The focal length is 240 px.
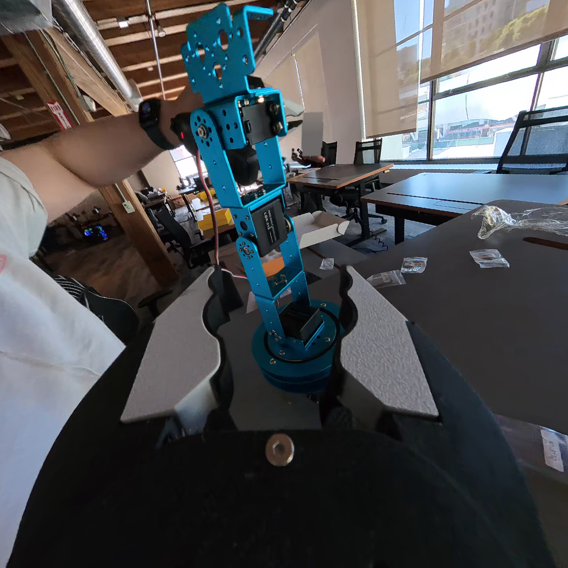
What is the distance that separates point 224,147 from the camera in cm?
16.5

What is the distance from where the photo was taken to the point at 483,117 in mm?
2995

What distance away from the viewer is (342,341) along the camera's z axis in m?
0.081

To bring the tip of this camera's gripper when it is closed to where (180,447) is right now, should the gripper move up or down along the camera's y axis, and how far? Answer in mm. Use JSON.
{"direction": "down", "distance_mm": 48}

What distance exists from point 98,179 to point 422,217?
1.872m

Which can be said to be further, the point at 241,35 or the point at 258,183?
the point at 258,183

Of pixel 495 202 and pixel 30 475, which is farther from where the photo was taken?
pixel 495 202

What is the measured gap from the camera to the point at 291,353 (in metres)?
0.256

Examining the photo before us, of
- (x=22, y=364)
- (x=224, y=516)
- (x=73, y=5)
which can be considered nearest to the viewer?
(x=224, y=516)

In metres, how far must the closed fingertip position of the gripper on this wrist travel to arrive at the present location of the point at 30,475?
0.274

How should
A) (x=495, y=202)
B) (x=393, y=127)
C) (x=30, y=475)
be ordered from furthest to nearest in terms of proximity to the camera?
1. (x=393, y=127)
2. (x=495, y=202)
3. (x=30, y=475)

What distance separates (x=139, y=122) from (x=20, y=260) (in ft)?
0.806

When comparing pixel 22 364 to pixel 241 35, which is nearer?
pixel 241 35

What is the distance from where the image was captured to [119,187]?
107.20 inches

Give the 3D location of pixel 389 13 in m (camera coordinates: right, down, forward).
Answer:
(1.470, -3.768, 3.323)

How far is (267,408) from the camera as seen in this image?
29.0 cm

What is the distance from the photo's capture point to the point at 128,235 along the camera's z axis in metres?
2.954

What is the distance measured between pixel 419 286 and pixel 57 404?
0.491 m

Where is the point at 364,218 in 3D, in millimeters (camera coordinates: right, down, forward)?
(923, -756, 2748)

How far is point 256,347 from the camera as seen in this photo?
276 millimetres

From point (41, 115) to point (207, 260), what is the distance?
534.9 cm

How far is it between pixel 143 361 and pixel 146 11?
5332 mm

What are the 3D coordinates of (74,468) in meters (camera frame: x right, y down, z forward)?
(-0.045, 0.039, 0.051)

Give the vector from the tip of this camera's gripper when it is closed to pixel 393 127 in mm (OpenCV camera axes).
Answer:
(1836, -2627, 3856)

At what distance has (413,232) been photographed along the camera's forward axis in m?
2.749

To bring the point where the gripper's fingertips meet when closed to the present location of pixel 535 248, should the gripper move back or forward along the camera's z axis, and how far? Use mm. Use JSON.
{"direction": "forward", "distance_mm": 252}

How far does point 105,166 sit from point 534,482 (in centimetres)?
63.1
